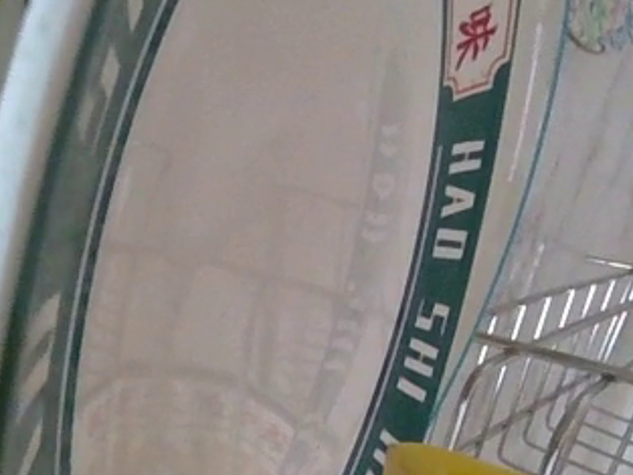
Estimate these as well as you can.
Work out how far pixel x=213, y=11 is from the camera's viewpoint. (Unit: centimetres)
The depth is 10.7 cm.
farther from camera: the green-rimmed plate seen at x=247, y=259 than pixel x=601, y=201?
nope
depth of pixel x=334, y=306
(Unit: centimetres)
The depth is 16.9 cm.
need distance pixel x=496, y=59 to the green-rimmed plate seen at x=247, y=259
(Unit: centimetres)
I'd say 8.3 cm.
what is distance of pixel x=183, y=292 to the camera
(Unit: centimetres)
12.1 cm.
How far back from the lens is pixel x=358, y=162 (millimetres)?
I'd estimate 160 mm.
